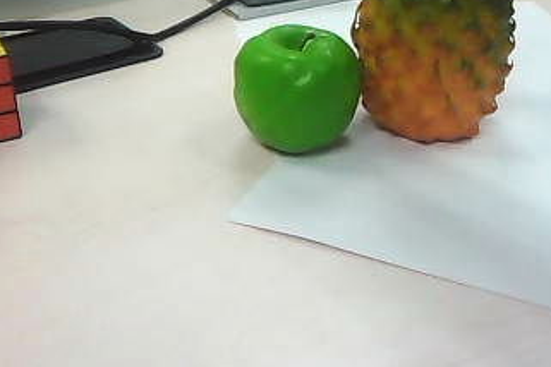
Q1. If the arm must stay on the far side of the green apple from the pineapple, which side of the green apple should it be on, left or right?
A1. left

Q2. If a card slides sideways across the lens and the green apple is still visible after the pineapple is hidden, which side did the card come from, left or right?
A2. right

